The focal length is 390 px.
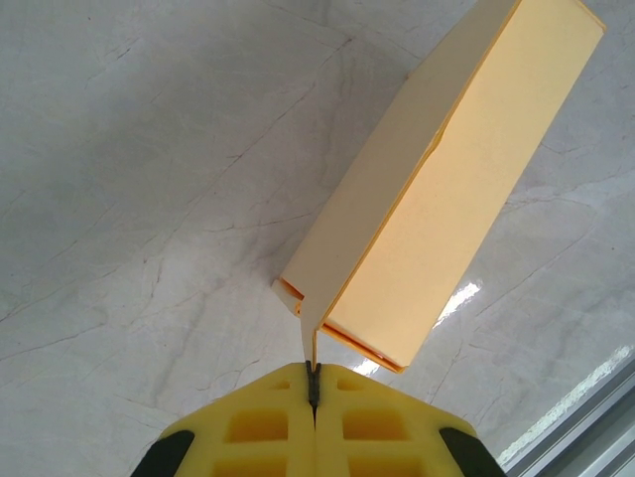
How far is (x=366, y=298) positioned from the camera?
0.400ft

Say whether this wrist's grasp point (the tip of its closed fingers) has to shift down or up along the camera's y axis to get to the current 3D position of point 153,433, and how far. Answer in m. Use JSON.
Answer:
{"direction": "down", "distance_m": 0.069}

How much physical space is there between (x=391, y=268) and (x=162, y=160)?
0.145 m

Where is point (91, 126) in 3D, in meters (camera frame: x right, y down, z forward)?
(-0.115, -0.059, 0.202)

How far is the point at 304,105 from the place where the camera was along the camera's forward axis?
0.735 ft

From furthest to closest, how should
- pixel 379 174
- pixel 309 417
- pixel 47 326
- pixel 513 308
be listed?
pixel 513 308
pixel 47 326
pixel 379 174
pixel 309 417

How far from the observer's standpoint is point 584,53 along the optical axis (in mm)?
139

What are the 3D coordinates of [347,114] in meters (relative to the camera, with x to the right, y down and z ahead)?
(0.021, -0.073, 0.229)

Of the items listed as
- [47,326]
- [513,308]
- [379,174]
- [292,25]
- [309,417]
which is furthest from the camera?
[513,308]

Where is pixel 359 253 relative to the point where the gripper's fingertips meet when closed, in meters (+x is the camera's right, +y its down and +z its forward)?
(0.014, -0.031, 0.031)

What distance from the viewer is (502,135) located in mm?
132

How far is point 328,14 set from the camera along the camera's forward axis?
0.227 metres

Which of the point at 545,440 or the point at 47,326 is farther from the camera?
the point at 545,440

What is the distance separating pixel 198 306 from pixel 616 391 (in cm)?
28.6

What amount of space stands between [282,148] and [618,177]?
235mm

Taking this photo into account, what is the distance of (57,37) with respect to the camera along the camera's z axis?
198mm

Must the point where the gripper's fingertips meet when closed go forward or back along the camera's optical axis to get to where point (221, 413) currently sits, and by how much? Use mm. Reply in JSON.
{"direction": "back", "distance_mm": 25}

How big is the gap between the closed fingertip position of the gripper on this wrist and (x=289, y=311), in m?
0.130

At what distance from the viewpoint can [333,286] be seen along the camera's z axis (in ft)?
0.418

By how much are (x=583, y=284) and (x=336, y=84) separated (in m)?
0.211

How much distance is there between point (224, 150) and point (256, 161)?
0.060ft

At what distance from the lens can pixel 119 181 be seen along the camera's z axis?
0.204 m

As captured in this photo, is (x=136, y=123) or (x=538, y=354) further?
(x=538, y=354)

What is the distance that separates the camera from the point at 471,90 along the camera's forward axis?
0.421 ft

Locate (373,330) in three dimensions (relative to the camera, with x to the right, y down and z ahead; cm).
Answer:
(2.0, 2.9, 12.3)

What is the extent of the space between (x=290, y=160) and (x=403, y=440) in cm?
18.1

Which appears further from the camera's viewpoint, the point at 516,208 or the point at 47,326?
the point at 516,208
